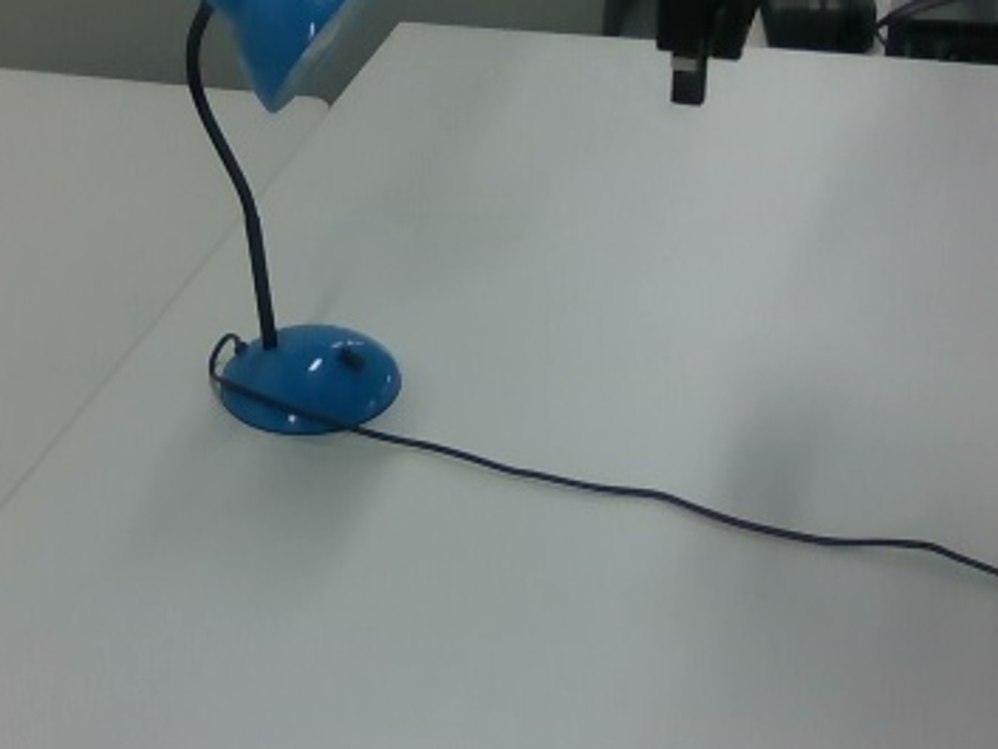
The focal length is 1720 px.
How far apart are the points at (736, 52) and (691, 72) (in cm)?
8.8
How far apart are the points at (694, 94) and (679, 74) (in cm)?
1.6
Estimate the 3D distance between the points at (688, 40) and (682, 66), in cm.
3.5
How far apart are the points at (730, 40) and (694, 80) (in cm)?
8.5
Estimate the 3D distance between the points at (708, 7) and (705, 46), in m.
0.024
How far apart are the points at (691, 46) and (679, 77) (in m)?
0.038
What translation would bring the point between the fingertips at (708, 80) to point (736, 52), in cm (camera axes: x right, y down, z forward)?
2.3, -2.3, 1.7
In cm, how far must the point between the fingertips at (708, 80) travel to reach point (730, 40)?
3.9
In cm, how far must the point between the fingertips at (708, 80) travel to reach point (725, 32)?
4.1
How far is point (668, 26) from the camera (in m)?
1.084
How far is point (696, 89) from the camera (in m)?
1.119
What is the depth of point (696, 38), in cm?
107.5
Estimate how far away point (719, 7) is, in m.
1.086
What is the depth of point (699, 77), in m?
1.114
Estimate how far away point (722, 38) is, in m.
1.174
